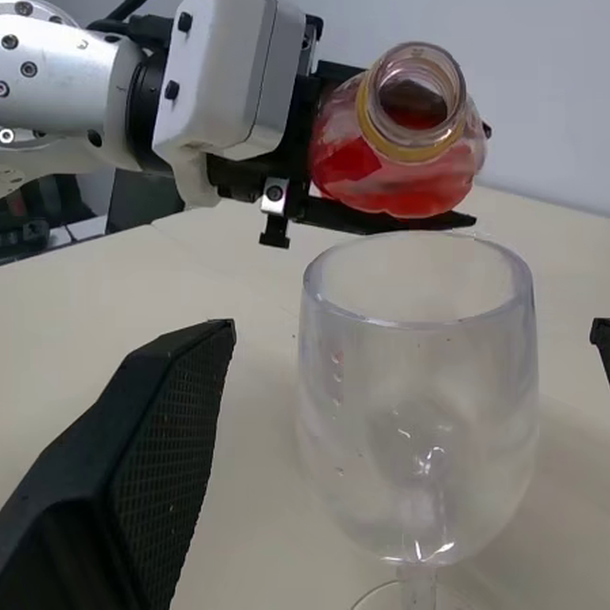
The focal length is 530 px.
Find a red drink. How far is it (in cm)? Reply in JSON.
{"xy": [367, 177], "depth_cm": 16.4}
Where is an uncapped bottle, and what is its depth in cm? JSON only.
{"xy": [400, 148], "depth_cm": 15.1}
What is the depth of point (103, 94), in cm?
19.8
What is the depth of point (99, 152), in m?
0.214
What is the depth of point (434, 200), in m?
0.166
